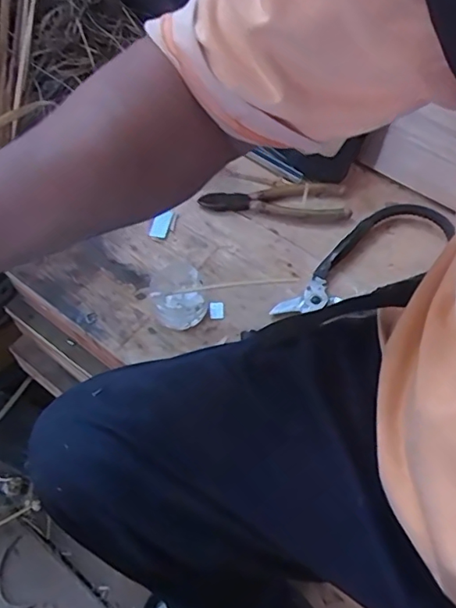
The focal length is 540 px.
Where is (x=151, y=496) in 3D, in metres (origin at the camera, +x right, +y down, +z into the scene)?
(-0.051, 0.130, 0.366)

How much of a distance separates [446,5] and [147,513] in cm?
34.1

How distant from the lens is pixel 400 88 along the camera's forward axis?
29.5cm

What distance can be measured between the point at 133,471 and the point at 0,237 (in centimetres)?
20.8

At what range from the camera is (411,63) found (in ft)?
0.90

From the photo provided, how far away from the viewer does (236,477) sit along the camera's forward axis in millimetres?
373

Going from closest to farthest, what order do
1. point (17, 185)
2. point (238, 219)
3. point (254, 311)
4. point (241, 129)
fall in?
point (17, 185), point (241, 129), point (254, 311), point (238, 219)

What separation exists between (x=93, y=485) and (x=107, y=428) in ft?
0.14

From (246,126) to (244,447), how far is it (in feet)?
0.70

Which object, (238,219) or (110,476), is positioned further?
(238,219)

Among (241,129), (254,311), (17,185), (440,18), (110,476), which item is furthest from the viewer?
(254,311)

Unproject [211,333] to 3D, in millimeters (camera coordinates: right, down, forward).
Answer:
(-16, 29, 526)

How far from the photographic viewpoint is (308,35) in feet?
0.82

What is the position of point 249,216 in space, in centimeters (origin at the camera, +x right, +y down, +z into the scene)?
(2.4, -9.9, 60.5)

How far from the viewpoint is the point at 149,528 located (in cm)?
37.3

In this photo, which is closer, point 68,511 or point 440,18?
point 440,18

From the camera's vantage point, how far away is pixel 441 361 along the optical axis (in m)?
0.28

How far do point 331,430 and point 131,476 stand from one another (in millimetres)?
138

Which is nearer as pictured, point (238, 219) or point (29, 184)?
point (29, 184)

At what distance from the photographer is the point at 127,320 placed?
53.2cm

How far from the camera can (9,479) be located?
2.442 feet

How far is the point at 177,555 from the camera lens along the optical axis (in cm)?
37.5

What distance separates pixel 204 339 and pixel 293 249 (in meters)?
0.15
